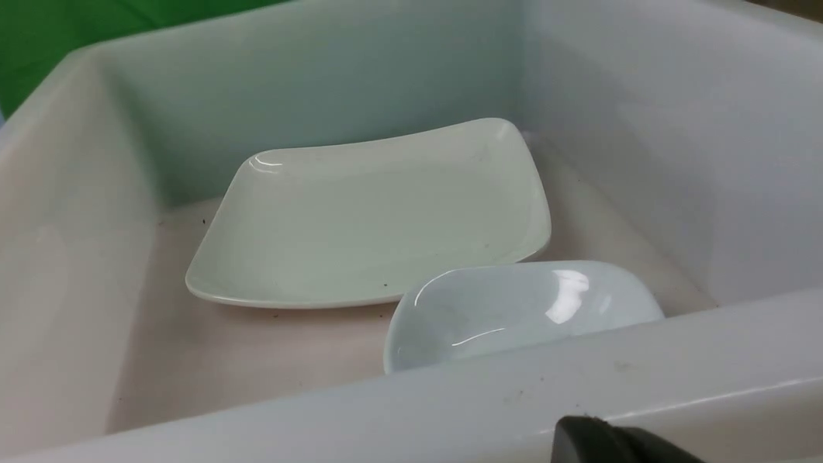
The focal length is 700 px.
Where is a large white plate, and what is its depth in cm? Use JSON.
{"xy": [352, 218], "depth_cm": 51.1}
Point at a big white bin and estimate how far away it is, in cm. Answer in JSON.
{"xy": [669, 95], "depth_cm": 38.2}
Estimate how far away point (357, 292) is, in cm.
43.0
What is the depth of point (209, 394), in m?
0.363
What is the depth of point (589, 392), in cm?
14.2
